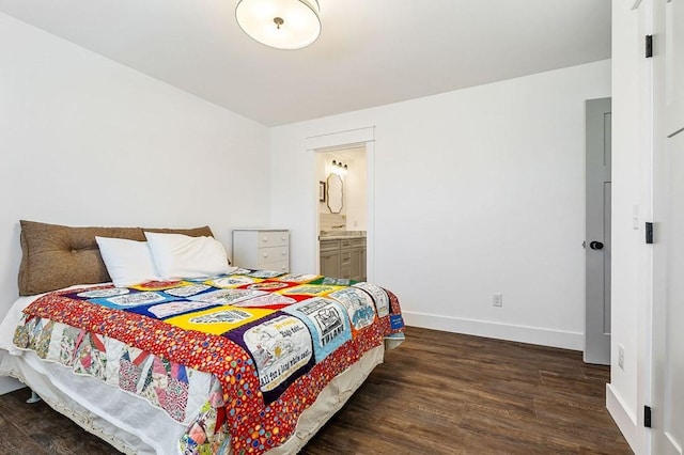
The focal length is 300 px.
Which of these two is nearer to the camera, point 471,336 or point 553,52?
point 553,52

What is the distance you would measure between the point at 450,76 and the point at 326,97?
4.05ft

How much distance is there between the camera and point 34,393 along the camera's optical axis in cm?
181

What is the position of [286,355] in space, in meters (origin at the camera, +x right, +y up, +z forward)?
(-0.22, -0.50, 1.18)

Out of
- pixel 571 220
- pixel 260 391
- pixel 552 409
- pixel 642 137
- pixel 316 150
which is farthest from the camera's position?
pixel 316 150

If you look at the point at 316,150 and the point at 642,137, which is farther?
the point at 316,150

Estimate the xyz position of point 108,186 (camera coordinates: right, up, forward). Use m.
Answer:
(-1.88, 0.33, 2.44)

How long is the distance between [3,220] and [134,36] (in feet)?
4.93

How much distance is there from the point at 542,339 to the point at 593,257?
0.86 meters

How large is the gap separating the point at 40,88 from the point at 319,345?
257cm

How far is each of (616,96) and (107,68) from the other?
139 inches

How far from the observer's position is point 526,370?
2.24 metres

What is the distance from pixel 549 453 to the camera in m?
1.40

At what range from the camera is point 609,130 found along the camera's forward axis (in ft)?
7.41

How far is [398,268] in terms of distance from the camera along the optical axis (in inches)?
132

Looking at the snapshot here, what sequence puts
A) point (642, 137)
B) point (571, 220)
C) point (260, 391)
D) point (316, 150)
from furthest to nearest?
point (316, 150) → point (571, 220) → point (642, 137) → point (260, 391)

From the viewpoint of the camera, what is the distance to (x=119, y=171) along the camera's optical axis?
8.23 feet

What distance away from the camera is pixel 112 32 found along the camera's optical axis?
7.00 feet

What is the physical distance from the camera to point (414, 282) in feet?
10.7

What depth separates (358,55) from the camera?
7.91 feet

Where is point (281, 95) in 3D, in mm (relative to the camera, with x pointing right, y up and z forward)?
(-629, 1375, 3152)

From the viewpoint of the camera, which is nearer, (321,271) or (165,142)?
(165,142)

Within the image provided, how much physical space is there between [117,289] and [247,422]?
142cm
